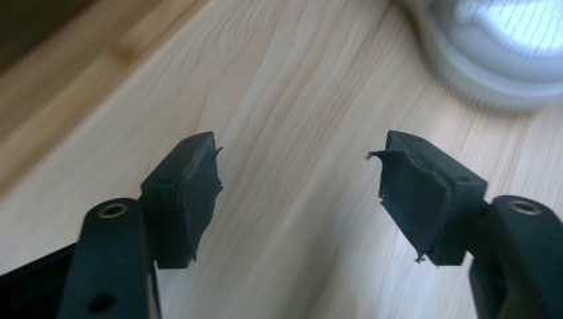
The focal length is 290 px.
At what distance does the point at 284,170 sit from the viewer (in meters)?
0.16

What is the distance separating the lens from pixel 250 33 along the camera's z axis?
208 millimetres

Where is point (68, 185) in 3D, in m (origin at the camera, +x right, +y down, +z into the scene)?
(-0.123, 0.015, 0.165)

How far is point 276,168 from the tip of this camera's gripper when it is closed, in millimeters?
53

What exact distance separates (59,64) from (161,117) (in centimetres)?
9.4

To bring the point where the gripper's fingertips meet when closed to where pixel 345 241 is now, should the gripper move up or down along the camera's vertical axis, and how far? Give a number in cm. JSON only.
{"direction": "down", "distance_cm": 3.9}

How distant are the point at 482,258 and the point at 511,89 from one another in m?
0.16

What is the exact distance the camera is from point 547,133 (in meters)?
0.16

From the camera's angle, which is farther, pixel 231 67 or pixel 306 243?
pixel 231 67

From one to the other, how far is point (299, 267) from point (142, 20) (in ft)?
0.69

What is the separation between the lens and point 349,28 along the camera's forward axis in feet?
0.68

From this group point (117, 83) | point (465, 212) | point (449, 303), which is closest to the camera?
point (465, 212)

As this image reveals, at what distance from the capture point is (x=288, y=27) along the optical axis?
209mm

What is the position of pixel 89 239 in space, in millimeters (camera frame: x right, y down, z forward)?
(-42, 17, 62)

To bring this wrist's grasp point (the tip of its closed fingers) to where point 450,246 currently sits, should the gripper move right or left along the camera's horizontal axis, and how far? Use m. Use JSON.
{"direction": "right", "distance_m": 0.037}

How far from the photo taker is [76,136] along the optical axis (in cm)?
17.8

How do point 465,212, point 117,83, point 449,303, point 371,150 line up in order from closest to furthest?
1. point 465,212
2. point 449,303
3. point 371,150
4. point 117,83

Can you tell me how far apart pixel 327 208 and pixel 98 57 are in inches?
7.43

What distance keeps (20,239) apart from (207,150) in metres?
0.14

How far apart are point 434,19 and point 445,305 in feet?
0.58

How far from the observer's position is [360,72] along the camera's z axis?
0.618ft

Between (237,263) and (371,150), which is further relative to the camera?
(371,150)

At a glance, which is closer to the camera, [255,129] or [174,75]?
[255,129]

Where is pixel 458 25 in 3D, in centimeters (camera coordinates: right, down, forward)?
(11.4, -8.6, 18.3)

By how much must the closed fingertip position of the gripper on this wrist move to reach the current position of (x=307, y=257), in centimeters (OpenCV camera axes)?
(0.3, 4.6, 3.0)

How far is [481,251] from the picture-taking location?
71mm

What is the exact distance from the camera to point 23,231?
0.15 metres
